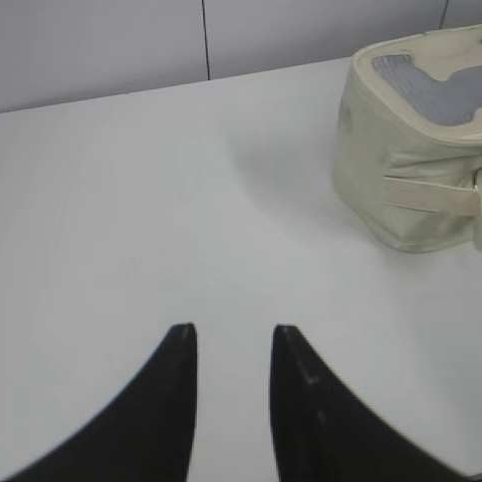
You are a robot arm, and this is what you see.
Along where the gripper points, the separation between its tips and the bag at column 423, row 192 is 292mm.
For alignment with the bag at column 423, row 192, the direction of travel is right.
